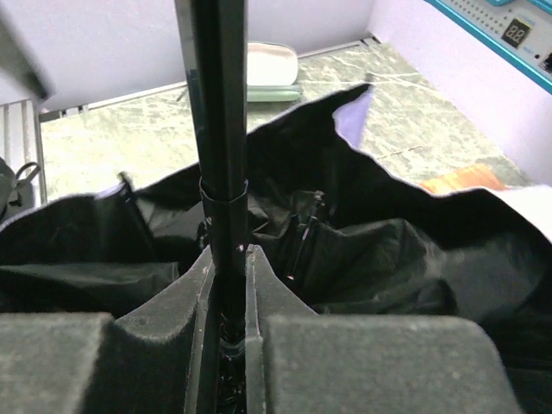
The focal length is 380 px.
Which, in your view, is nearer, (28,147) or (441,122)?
(28,147)

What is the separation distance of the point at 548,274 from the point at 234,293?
18.1 centimetres

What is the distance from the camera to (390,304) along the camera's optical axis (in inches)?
8.44

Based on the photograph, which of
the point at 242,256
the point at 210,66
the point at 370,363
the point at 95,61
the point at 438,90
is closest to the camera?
the point at 370,363

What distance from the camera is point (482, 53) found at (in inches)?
24.58

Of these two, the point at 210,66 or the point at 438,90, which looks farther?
the point at 438,90

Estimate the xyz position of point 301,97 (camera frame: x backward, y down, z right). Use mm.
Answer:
(-688, -199, 45)

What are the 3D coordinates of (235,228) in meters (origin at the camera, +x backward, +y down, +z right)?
(-0.098, 0.006, -0.011)

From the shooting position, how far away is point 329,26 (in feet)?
2.625

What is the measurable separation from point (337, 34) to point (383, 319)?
888 mm

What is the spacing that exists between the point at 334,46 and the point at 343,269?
2.310ft

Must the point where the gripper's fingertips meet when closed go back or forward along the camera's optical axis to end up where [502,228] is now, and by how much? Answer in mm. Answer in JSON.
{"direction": "forward", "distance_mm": 64}

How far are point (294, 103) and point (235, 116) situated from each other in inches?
24.76

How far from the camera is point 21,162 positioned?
55.7 centimetres

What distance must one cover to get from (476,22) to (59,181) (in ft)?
1.820

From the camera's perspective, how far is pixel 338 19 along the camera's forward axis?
795 millimetres

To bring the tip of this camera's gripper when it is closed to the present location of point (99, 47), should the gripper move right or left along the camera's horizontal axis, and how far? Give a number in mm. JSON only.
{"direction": "left", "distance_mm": 291}

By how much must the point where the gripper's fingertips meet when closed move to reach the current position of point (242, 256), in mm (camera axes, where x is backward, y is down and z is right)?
(40, -4, 7)

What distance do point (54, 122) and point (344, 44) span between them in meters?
0.614

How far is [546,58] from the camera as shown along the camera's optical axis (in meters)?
0.262

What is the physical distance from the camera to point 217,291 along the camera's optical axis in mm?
115

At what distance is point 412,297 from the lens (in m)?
0.212

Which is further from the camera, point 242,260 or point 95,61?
point 95,61

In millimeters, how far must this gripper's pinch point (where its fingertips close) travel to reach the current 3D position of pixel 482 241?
147

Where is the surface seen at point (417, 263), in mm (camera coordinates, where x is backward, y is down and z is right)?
(-218, 32, 80)

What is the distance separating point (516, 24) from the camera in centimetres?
27.3

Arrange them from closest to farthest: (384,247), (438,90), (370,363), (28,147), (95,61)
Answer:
1. (370,363)
2. (384,247)
3. (28,147)
4. (95,61)
5. (438,90)
